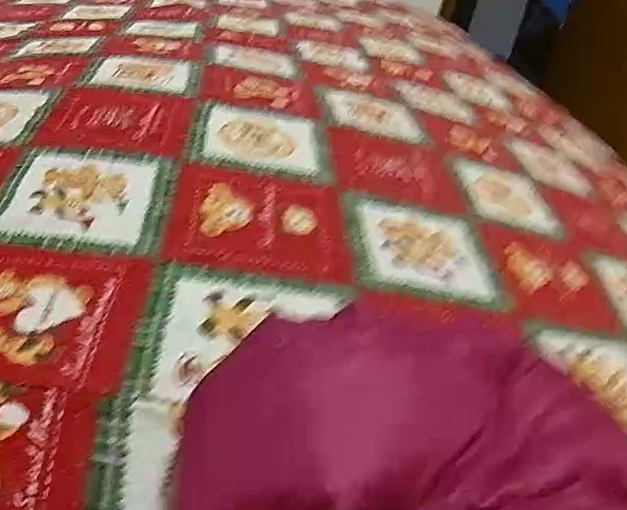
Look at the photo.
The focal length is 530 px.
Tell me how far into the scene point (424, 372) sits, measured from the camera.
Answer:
13.8 centimeters from the camera.
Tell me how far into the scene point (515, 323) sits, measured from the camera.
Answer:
26.7 centimeters from the camera.
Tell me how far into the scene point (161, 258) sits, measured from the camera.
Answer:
23.3 centimeters from the camera.
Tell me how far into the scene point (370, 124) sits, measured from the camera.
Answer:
41.7 centimeters from the camera.
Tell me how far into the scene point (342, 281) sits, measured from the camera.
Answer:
25.3 centimeters from the camera.
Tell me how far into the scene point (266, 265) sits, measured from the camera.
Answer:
24.8 centimeters from the camera.
